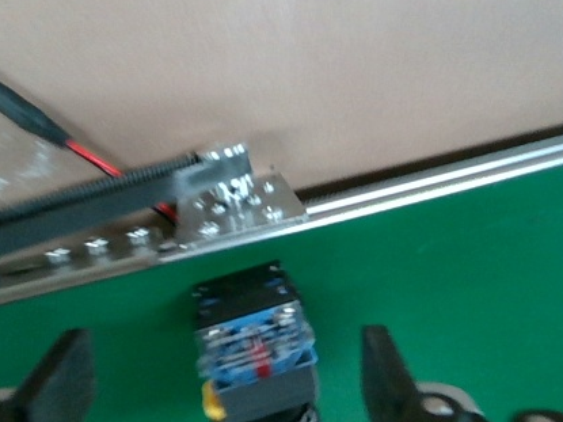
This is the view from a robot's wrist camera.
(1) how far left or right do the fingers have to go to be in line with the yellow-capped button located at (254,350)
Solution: About 0.3 inches to the right, I think.
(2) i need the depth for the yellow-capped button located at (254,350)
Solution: I'd estimate 6.4 inches.
